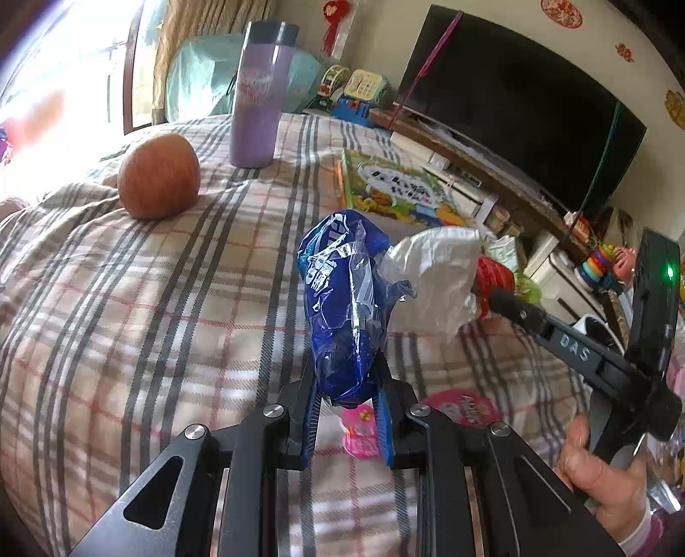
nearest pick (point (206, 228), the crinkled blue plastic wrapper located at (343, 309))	The crinkled blue plastic wrapper located at (343, 309).
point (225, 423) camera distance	13 centimetres.
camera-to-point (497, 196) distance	108 centimetres.
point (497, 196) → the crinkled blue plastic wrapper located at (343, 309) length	130 centimetres.
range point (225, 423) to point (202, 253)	14 centimetres.
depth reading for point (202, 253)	21 centimetres.
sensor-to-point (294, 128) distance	45 centimetres.
